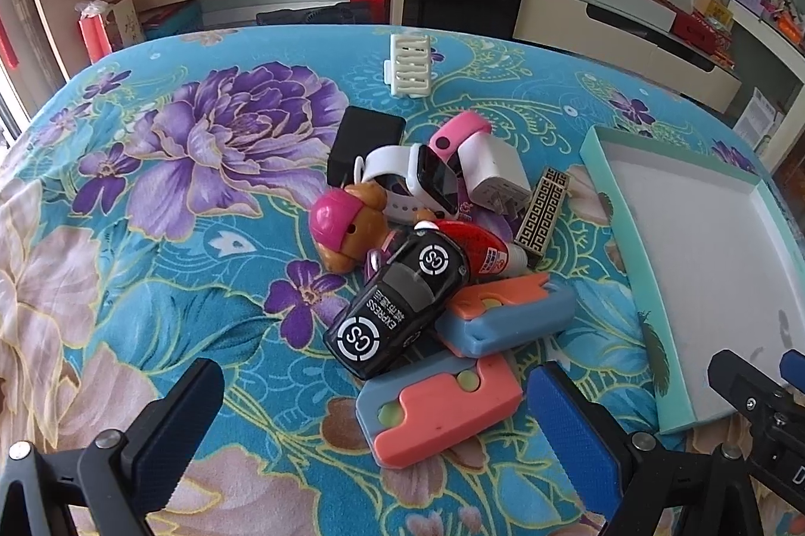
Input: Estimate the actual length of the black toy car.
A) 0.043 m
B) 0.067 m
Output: B) 0.067 m
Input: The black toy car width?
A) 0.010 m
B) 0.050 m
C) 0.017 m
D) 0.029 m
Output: D) 0.029 m
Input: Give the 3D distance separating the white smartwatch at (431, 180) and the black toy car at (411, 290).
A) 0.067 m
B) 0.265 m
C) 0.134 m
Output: A) 0.067 m
